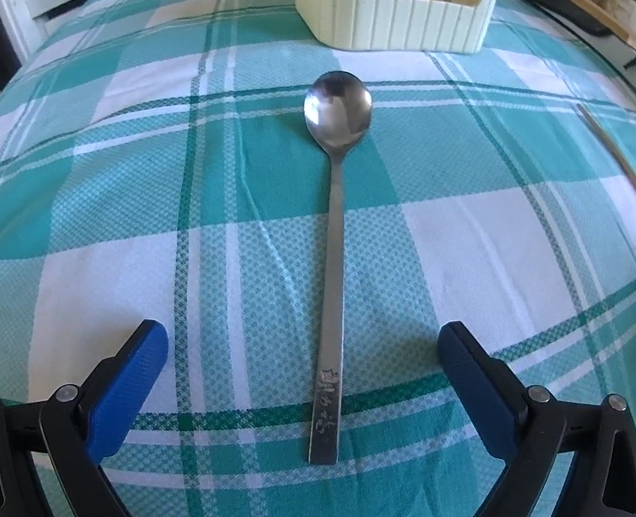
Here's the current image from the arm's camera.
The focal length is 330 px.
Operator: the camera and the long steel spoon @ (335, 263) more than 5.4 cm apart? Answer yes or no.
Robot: Yes
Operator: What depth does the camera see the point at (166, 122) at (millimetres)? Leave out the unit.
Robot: 163
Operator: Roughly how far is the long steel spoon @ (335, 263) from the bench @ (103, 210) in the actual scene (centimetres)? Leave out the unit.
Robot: 11.4
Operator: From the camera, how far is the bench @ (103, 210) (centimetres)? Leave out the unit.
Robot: 13.4
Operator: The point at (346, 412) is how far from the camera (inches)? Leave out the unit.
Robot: 4.0
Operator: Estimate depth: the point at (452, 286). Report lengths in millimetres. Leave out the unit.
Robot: 125
